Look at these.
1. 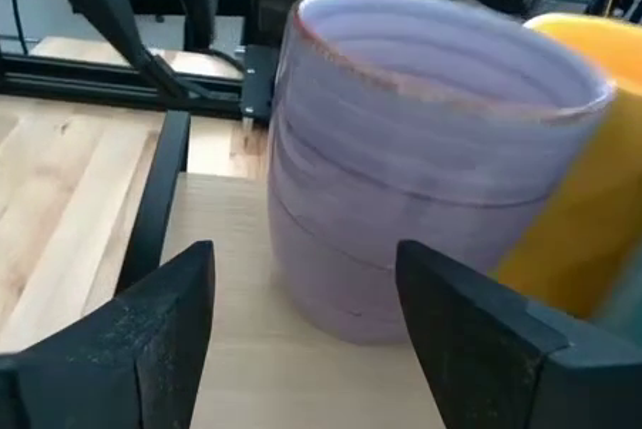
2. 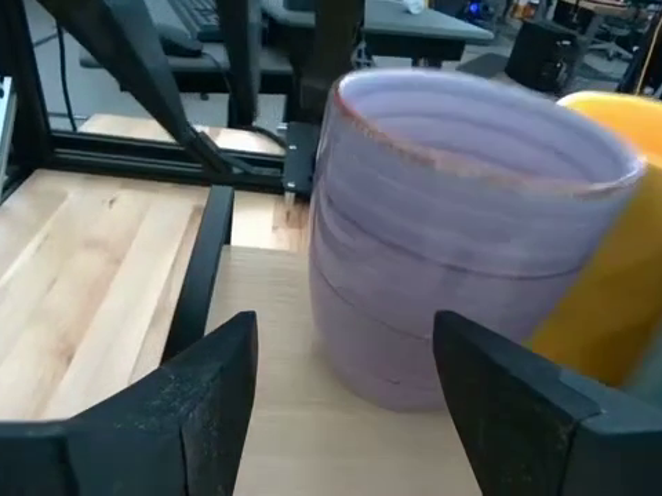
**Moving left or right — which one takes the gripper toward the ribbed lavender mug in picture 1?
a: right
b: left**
a

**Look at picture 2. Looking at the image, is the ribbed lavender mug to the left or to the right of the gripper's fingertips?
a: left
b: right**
b

